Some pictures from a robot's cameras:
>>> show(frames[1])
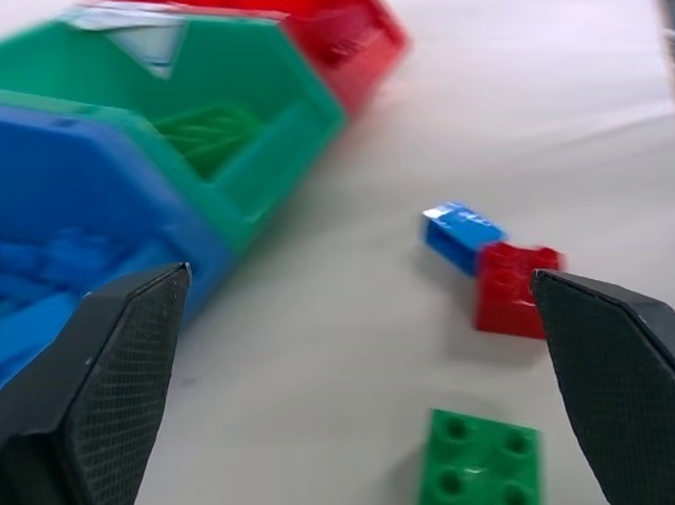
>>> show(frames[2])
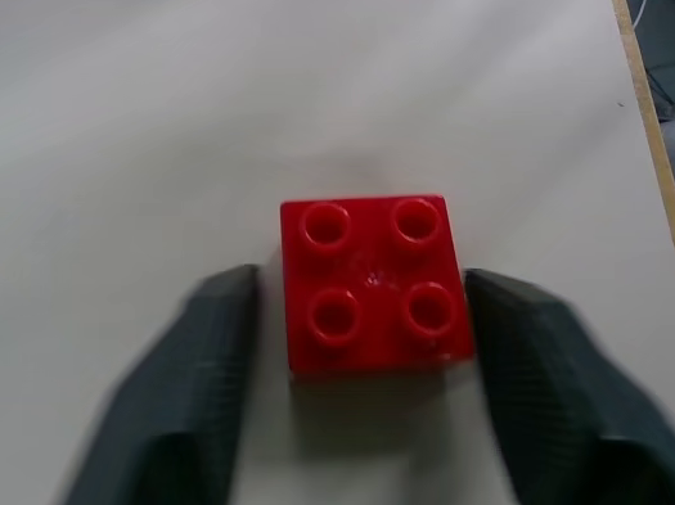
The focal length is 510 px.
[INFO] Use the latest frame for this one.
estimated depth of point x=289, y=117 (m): 0.129
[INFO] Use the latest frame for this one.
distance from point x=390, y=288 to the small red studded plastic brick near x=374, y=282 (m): 0.003
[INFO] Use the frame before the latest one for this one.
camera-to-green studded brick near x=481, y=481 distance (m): 0.137
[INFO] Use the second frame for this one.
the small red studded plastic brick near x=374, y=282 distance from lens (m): 0.092
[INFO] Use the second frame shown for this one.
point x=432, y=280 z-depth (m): 0.093
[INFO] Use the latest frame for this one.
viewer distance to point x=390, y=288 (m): 0.092
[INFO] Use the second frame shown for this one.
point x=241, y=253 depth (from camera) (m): 0.109
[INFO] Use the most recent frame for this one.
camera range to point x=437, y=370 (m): 0.100
